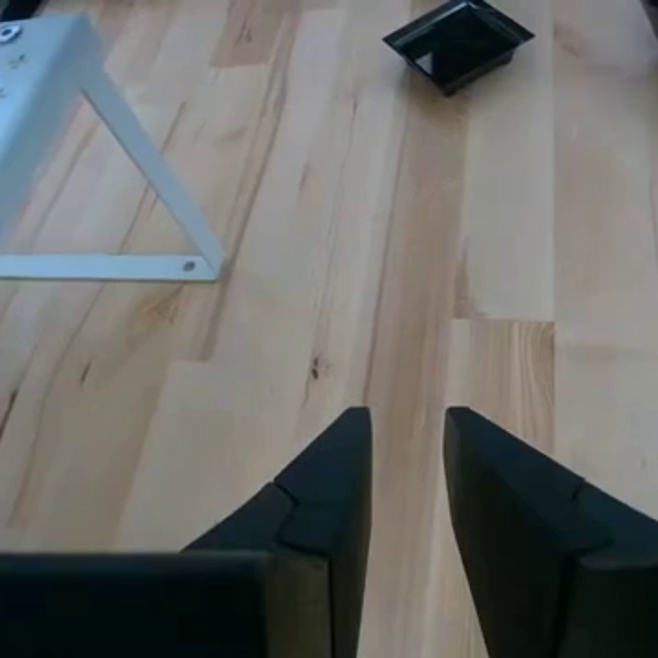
- How far do you have to raise or lower the gripper, in its own frame, to point straight at the black mini shaped plate at (456,44)?
1: 96 millimetres up 2: 96 millimetres down
- 1
- How far must you still advance to be level with the black mini shaped plate at (456,44)?
1: 278 millimetres 2: 568 millimetres
- 1
- Compute the lateral displacement of the black mini shaped plate at (456,44) from the center of the fingertips.
1: 46 millimetres right 2: 46 millimetres left
- 1
